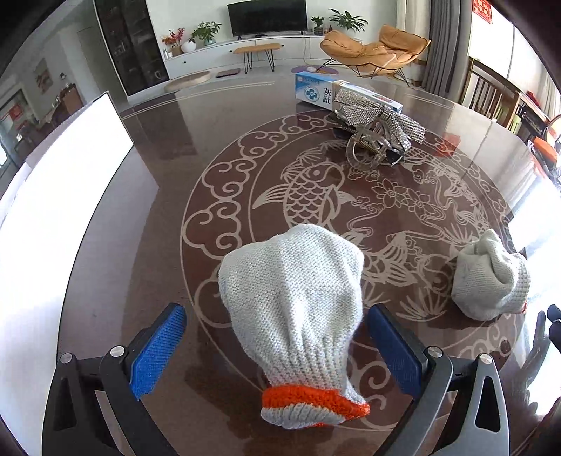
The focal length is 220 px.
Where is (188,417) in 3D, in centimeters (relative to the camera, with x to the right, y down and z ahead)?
(-5.3, 10.6, 9.1)

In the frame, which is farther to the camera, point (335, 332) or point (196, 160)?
point (196, 160)

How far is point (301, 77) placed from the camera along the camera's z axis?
8.63 inches

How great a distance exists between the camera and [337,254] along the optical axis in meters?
0.098

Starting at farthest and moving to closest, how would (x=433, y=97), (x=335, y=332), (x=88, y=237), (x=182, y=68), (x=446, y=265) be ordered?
(x=182, y=68) > (x=433, y=97) > (x=88, y=237) > (x=446, y=265) > (x=335, y=332)

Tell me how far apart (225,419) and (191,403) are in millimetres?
23

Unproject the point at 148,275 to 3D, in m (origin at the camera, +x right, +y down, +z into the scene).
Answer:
(-0.095, 0.024, 0.142)

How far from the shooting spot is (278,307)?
0.086 m

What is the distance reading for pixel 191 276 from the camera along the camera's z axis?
0.455 ft

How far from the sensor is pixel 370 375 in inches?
3.84

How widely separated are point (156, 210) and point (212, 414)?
169 mm

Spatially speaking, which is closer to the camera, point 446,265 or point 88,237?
point 446,265

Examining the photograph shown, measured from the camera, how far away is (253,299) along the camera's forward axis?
89 mm

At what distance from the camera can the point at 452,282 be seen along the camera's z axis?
117 mm

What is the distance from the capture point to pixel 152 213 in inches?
6.79

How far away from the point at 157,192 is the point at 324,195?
157mm

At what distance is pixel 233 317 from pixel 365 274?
0.086m

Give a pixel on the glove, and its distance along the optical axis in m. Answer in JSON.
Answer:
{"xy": [295, 309], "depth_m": 0.084}
